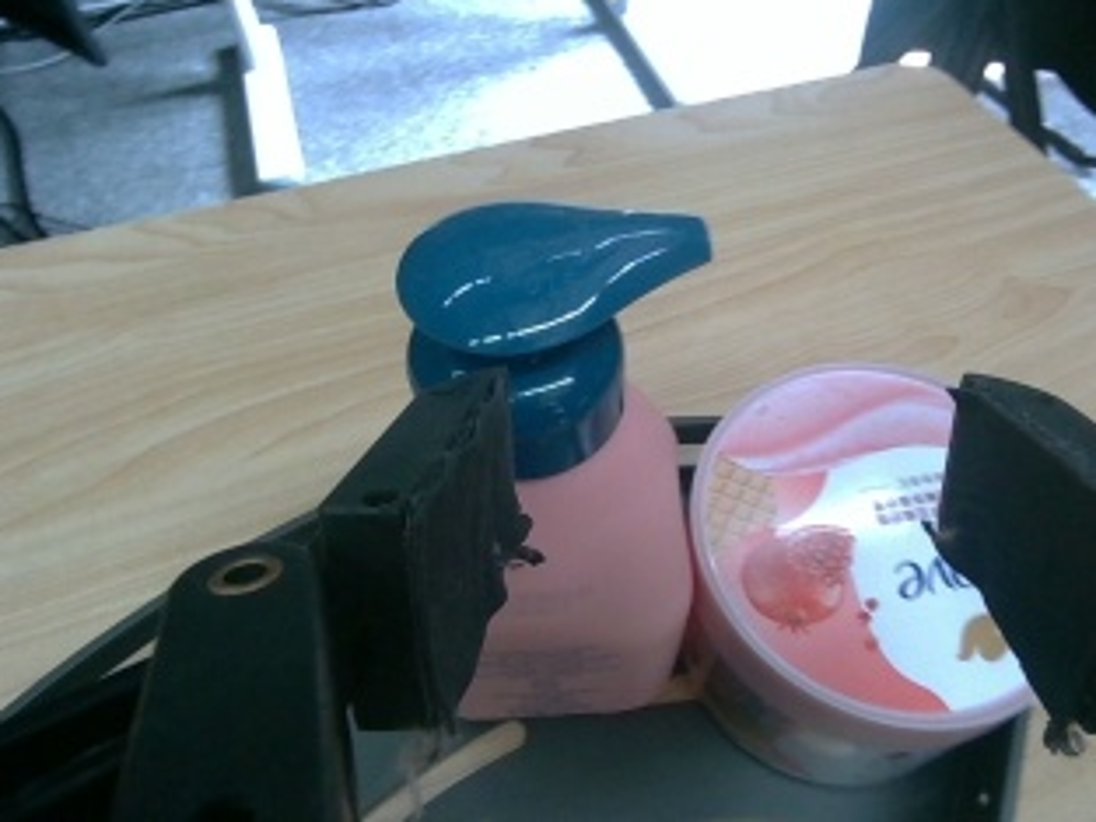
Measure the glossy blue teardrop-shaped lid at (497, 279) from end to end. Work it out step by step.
Real span ≈ 4.3 cm
Edges: (397, 279), (670, 279)
Span in the image = 670 - 397 = 273 px
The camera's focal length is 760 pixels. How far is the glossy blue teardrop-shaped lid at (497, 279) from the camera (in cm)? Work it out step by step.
Depth = focal length · real span / span in the image = 760 · 4.3 / 273 = 12.0 cm
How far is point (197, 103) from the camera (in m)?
1.388
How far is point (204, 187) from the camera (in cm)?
125.2
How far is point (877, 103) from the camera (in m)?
0.418
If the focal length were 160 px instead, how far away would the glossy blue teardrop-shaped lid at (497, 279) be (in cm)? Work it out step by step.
Depth = focal length · real span / span in the image = 160 · 4.3 / 273 = 2.5 cm
